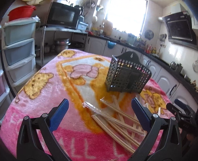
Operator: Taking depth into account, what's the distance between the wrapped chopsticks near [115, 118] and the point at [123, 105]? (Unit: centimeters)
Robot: I'd say 7.7 cm.
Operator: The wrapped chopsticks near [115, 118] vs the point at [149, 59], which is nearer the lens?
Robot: The wrapped chopsticks near [115, 118], by the look of it.
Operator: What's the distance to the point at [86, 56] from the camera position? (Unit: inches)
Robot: Its depth is about 23.4 in.
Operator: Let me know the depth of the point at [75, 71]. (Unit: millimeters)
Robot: The point at [75, 71] sits about 352 mm away.
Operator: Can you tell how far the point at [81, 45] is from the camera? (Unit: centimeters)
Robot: I'd say 141.8 cm.
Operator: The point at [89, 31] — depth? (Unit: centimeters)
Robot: It's 140.1 cm away.
